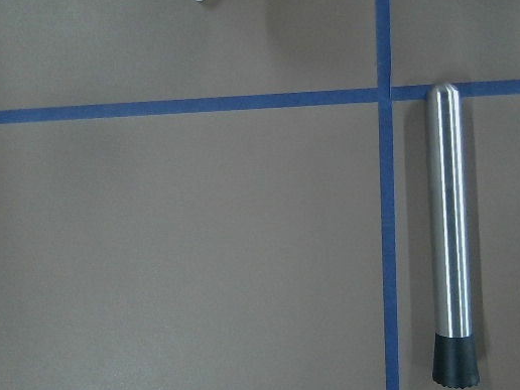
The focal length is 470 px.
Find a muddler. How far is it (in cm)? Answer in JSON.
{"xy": [448, 232], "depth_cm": 32.7}
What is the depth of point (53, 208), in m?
0.36
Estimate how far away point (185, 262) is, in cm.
35.8
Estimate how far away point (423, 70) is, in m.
0.33
